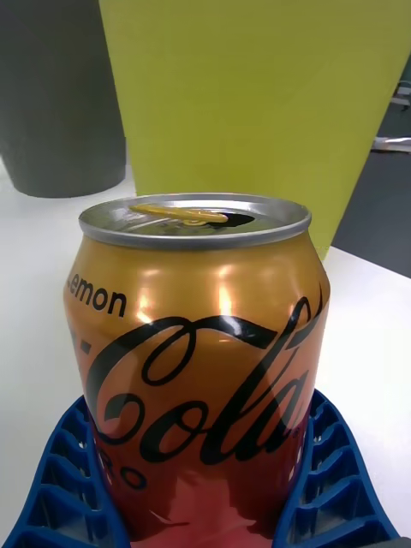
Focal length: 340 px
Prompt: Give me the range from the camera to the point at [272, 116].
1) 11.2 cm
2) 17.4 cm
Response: 2

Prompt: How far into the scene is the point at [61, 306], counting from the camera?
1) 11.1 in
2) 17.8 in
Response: 1

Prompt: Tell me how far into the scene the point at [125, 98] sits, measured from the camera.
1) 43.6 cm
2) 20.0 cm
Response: 2

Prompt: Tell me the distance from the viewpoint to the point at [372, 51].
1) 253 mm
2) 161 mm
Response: 2

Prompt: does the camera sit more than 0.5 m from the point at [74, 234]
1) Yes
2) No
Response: 2

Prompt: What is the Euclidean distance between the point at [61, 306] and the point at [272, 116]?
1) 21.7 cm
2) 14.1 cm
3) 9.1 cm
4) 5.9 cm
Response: 1

